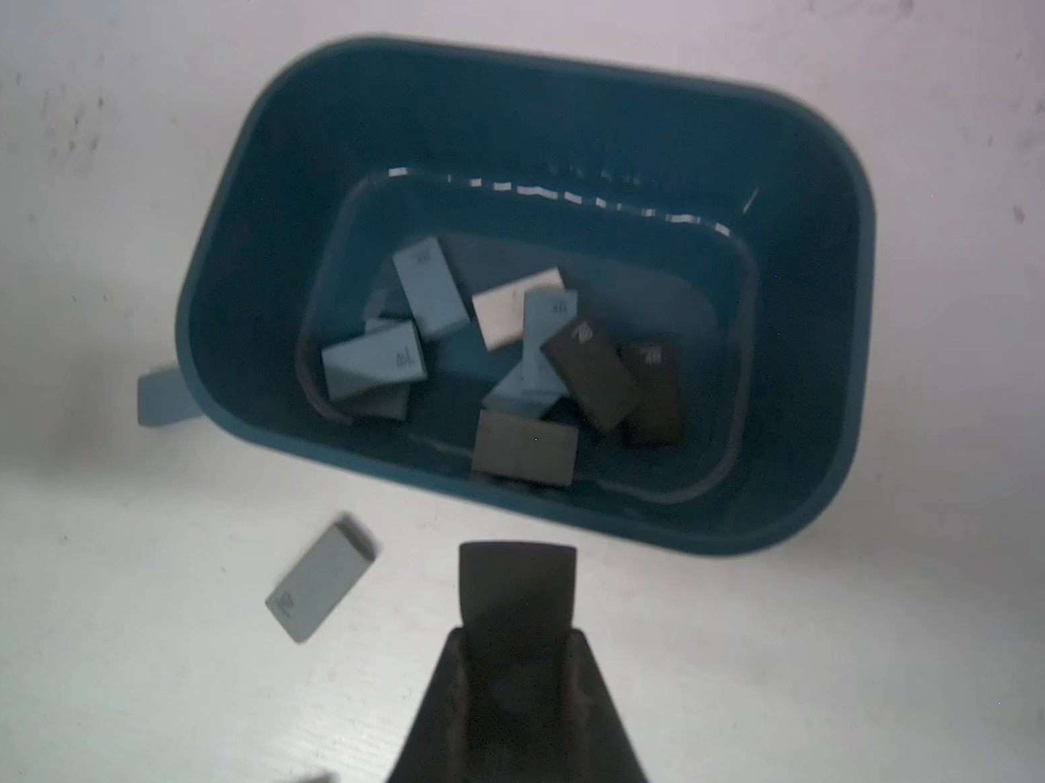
Operator: With the gripper opened to 3.9 cm, will the dark eraser at (579,352) fit between the fingers? Answer yes or no.
Robot: yes
Operator: What's the physical length of the dark eraser at (579,352) in centimetres?
Robot: roughly 4.4 cm
Operator: How wide do my fingers need to spread to hold the grey eraser at (338,558) in centimetres?
Robot: roughly 2.5 cm
Operator: How far does the camera sit from the dark eraser at (579,352) in centimetres?
Robot: roughly 19.0 cm
